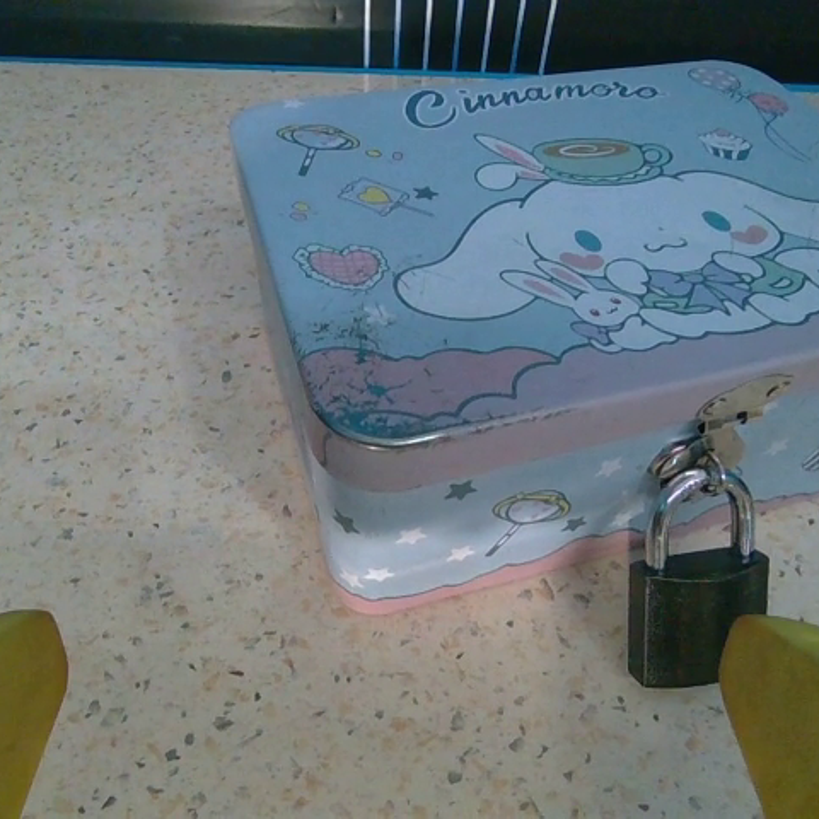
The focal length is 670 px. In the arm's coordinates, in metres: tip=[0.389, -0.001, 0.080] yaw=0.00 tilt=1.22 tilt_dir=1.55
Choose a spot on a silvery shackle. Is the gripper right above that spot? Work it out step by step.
Silvery shackle: pixel (659, 536)
Spot straight below the gripper: (373, 782)
Gap right in the image: about 0.062 m
Gap up in the image: about 0.042 m
Image right, in the arm's axes = (cos(yaw), sin(yaw)) = (cos(0.00), sin(0.00)) = (1.000, 0.000)
Image up, in the arm's axes = (-sin(yaw), cos(yaw)) = (0.000, 1.000)
Move = gap right * image right + gap up * image up = 0.062 * (1.000, 0.000) + 0.042 * (0.000, 1.000) = (0.062, 0.042) m
Target = tip + move = (0.389, -0.001) + (0.062, 0.042) = (0.451, 0.041) m
Length of the move = sqrt(0.062^2 + 0.042^2) = 0.075 m
Lined up (within 0.02 m)? 0.075 >= 0.02, so no
